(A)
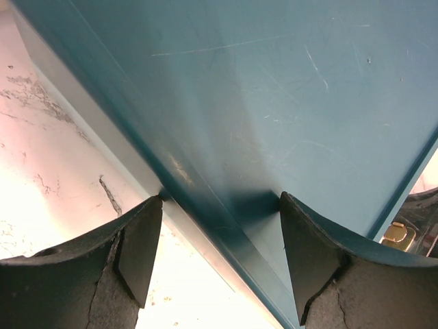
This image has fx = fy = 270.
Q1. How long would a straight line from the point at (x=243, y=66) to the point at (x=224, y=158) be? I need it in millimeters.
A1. About 47 mm

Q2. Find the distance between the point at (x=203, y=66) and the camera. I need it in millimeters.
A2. About 122 mm

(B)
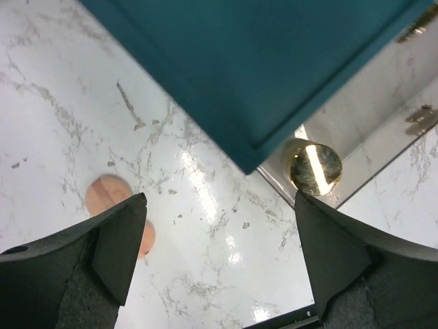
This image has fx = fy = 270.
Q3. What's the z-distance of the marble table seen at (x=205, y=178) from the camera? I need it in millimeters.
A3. About 339 mm

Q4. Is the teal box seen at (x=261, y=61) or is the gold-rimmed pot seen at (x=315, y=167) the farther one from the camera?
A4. The gold-rimmed pot

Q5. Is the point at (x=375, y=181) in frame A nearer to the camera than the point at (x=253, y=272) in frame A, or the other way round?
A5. The point at (x=253, y=272) in frame A

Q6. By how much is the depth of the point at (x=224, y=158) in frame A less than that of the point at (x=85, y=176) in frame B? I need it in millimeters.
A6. 215 mm

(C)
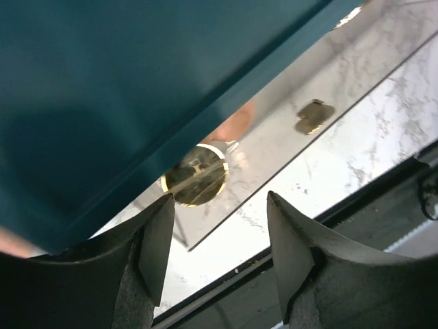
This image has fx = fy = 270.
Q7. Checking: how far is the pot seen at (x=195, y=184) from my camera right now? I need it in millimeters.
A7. About 220 mm

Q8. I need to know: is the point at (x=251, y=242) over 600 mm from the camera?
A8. No

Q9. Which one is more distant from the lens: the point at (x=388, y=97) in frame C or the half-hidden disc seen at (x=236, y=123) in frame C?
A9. The point at (x=388, y=97) in frame C

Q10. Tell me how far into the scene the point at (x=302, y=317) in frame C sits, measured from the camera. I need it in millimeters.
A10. About 84 mm

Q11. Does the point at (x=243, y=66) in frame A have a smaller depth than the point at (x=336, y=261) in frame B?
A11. No

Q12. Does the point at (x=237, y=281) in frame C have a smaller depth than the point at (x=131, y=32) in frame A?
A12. No

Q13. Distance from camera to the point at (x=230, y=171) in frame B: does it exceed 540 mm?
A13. No

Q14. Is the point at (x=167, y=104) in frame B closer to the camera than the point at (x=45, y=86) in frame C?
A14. No

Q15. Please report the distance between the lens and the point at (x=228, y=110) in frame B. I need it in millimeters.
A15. About 169 mm

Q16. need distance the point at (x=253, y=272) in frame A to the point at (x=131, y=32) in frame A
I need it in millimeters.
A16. About 127 mm

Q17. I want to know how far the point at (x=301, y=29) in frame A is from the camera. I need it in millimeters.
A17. About 151 mm

